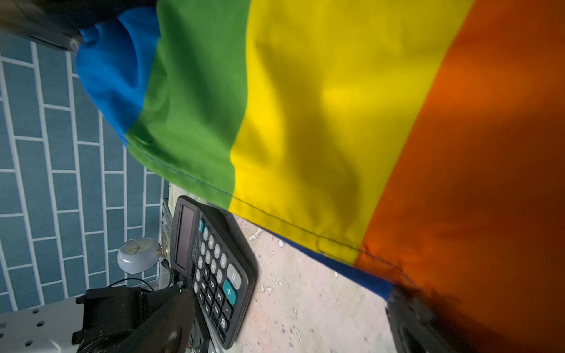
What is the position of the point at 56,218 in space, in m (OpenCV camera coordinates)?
(-0.521, 0.074, 0.448)

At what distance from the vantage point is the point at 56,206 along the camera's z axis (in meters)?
0.441

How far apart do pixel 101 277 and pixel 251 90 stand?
28.83 inches

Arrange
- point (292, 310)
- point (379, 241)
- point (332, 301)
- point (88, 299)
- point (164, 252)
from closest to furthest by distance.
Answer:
point (379, 241) → point (332, 301) → point (292, 310) → point (88, 299) → point (164, 252)

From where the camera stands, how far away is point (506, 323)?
2.47 inches

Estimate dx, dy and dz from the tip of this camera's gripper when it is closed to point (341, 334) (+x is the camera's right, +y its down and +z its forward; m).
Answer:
(0.033, 0.034, 0.024)

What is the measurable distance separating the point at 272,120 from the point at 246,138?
18mm

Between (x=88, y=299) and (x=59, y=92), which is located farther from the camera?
(x=59, y=92)

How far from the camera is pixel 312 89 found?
0.089 m

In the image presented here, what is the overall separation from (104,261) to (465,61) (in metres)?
0.771

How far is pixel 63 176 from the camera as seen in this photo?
430 millimetres

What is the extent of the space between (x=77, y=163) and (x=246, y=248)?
48.8cm

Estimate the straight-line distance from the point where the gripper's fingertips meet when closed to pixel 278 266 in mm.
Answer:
72

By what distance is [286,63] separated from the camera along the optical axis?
93 mm

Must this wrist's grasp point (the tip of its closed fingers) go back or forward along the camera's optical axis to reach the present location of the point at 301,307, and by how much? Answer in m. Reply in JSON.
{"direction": "forward", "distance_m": 0.051}

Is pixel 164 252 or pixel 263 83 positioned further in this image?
pixel 164 252

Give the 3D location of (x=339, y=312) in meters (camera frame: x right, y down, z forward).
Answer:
(0.031, 0.073, 0.120)

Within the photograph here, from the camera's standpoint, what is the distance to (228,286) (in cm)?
20.0

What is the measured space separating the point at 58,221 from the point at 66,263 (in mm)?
112

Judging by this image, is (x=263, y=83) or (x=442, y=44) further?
(x=263, y=83)

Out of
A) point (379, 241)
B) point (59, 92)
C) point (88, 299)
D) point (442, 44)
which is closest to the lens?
point (442, 44)

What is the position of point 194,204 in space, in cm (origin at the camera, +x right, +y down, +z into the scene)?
(-11.1, 2.5, 23.8)

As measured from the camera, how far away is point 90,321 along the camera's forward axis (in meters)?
0.245

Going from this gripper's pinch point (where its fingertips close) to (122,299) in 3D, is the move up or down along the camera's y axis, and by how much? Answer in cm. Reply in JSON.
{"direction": "down", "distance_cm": 10.6}

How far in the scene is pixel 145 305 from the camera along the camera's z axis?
0.985 ft

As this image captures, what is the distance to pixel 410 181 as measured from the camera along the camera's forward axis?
7.6 cm
